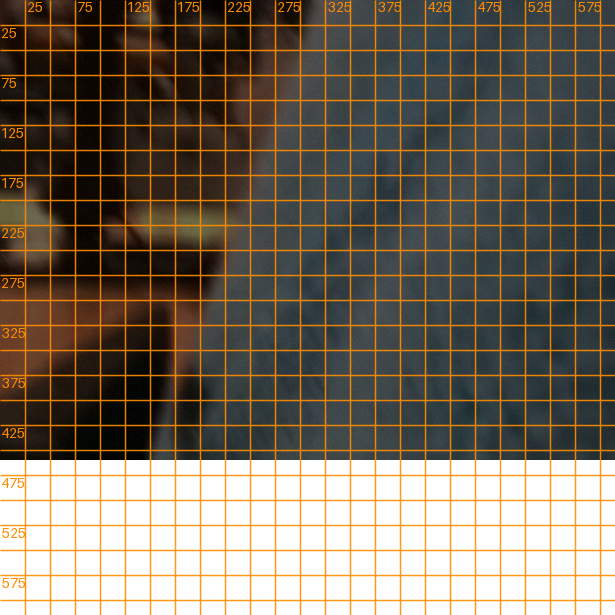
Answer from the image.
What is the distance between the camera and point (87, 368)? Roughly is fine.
~7 centimeters
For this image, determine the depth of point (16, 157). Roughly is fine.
~222 centimeters
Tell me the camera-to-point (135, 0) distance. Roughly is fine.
~42 centimeters
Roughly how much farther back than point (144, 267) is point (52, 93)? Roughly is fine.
~159 centimeters
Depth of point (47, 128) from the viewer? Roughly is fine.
~250 centimeters
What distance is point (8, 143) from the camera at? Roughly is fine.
~228 centimeters
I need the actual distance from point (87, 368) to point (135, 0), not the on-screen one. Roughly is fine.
~43 centimeters
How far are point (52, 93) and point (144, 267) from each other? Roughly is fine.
~196 centimeters
